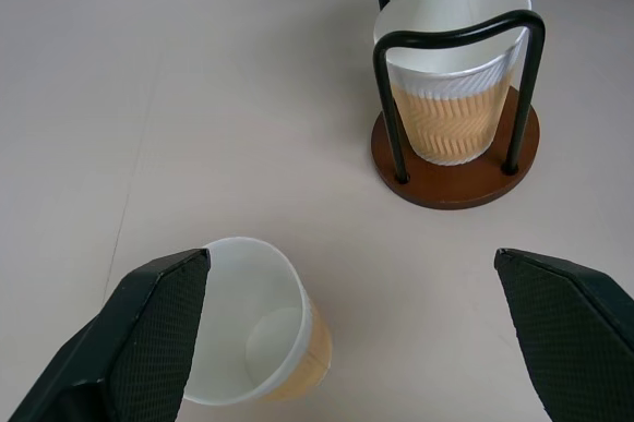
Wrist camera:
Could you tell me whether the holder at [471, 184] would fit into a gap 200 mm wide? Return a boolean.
True
